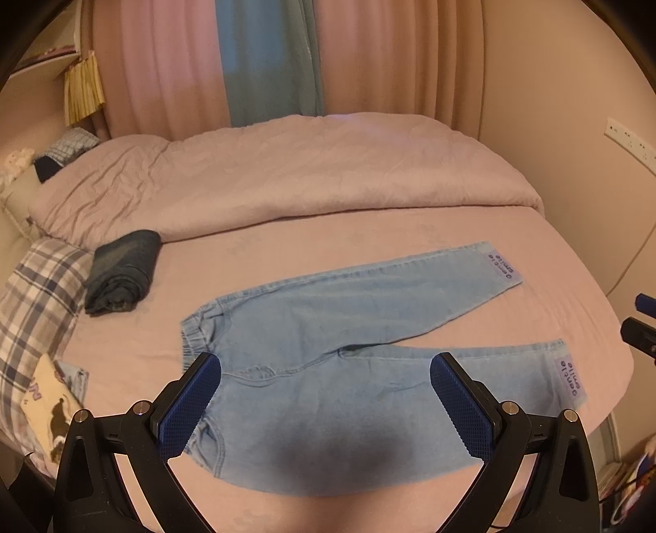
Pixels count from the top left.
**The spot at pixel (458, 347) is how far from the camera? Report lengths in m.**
I'd estimate 0.31 meters.

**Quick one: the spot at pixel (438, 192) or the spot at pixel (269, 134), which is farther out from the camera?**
It would be the spot at pixel (269, 134).

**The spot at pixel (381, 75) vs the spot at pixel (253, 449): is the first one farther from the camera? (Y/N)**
Y

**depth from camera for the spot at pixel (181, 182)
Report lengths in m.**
0.63 meters, roughly.

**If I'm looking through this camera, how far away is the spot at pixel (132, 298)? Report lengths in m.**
0.38 meters.

